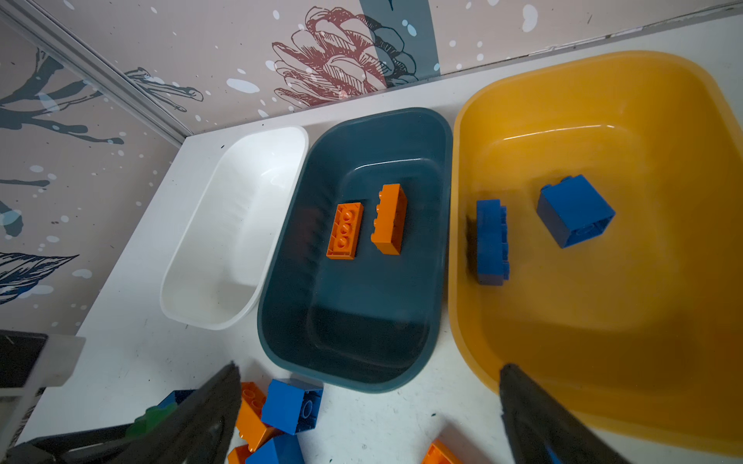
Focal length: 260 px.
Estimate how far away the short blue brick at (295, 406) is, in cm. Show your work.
Real size ≈ 4.8 cm
Edges: (267, 399), (317, 413)
Size in the image = sqrt((317 - 267)^2 + (413 - 399)^2) = 52 px
Depth = focal length * real size / size in the image = 260 * 4.8 / 52 = 24.0 cm
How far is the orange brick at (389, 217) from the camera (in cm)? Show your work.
Real size ≈ 6.9 cm
Edges: (384, 253), (394, 184)
Size in the image = sqrt((394 - 384)^2 + (253 - 184)^2) = 70 px
Depth = focal length * real size / size in the image = 260 * 6.9 / 70 = 25.6 cm
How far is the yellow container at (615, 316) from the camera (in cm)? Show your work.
Real size ≈ 24.5 cm
Edges: (595, 57), (595, 425)
Size in the image = 425 - 57 = 368 px
Depth = focal length * real size / size in the image = 260 * 24.5 / 368 = 17.3 cm
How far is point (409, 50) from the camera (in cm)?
38.1
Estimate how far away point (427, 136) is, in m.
0.277
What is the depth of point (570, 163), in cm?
24.3
